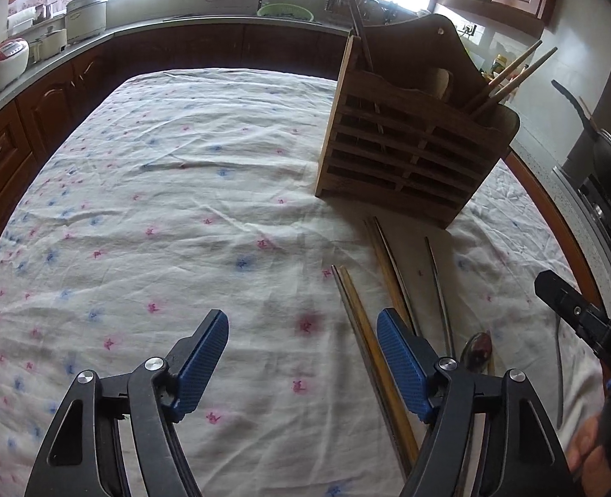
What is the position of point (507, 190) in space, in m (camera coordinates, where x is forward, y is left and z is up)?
(0.339, -0.344, 0.096)

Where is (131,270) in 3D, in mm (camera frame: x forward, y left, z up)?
(151, 119, -16)

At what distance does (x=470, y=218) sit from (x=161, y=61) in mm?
1444

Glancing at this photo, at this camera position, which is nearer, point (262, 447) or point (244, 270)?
point (262, 447)

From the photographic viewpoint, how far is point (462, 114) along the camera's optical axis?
14.7 centimetres

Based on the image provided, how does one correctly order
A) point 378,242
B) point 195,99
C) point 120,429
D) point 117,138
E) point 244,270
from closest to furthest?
1. point 120,429
2. point 244,270
3. point 378,242
4. point 117,138
5. point 195,99

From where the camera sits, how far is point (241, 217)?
0.196 metres

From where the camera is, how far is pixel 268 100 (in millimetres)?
331

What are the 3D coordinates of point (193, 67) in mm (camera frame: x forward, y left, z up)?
(991, 556, 904)

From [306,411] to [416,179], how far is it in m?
0.194

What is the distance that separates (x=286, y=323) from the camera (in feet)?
0.509

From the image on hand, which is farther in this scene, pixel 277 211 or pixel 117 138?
pixel 117 138

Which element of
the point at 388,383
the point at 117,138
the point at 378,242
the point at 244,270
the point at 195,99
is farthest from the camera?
the point at 195,99

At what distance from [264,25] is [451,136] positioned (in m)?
1.209

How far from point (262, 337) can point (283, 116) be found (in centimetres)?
27.4

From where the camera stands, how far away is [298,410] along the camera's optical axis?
12.6cm

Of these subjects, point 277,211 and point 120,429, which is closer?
point 120,429

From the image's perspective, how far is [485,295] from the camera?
199mm

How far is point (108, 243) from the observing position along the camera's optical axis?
157 millimetres

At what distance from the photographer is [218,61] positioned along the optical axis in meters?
0.992

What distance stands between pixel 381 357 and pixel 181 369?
0.123 meters

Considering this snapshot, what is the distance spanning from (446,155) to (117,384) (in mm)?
244

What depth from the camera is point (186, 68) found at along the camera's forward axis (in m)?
0.984
